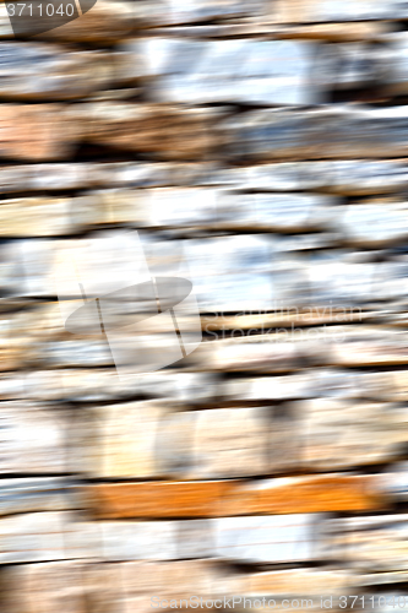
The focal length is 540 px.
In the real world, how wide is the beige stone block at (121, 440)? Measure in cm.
Approximately 12.5 cm

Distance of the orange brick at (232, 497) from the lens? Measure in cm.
Approximately 82.9 cm

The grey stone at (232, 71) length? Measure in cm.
Approximately 23.5 cm

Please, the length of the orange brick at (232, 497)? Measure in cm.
Approximately 44.4 cm

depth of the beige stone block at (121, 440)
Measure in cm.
Approximately 82.2 cm

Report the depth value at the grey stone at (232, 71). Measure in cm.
Approximately 79.5 cm

